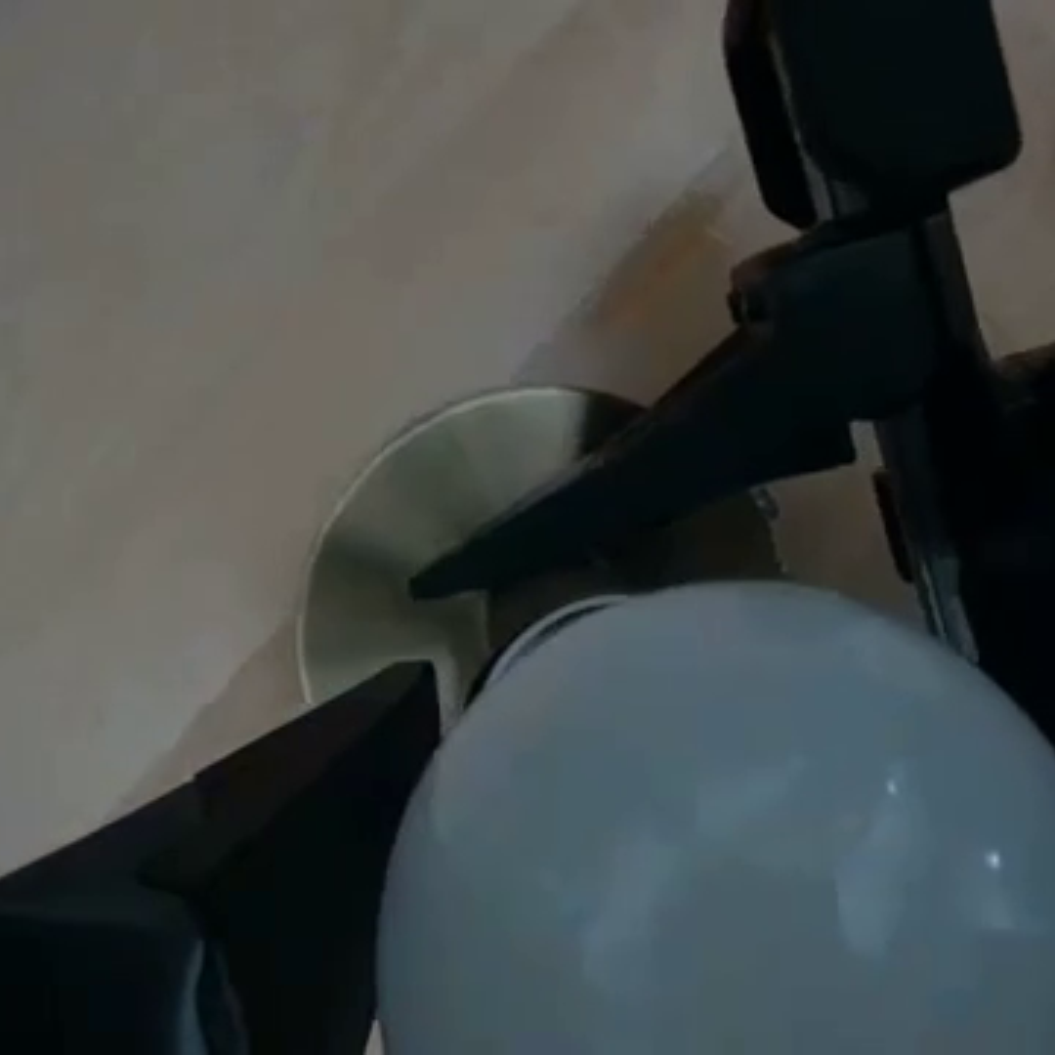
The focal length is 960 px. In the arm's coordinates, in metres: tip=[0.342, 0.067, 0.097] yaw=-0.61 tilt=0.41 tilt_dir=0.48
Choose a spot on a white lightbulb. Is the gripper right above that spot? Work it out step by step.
White lightbulb: at (751, 848)
Spot straight below the gripper: (703, 693)
Offset right in the picture ~ -0.010 m, after correcting for the viewing angle (in raw pixels, the point is right of the landing spot)
Offset up in the picture ~ -0.002 m
Picture right, in the arm's axes = (cos(yaw), sin(yaw)) = (cos(-0.61), sin(-0.61)) = (0.820, -0.573)
Picture up, in the arm's axes = (-sin(yaw), cos(yaw)) = (0.573, 0.820)
Move = offset right * picture right + offset up * picture up = -0.010 * (0.820, -0.573) + (-0.002) * (0.573, 0.820) = (-0.009, 0.004) m
Target = tip + move = (0.342, 0.067) + (-0.009, 0.004) = (0.333, 0.071) m
Length of the move = sqrt((-0.009)**2 + 0.004**2) = 0.010 m
Lined up (within 0.02 m)? 0.010 < 0.02, so yes
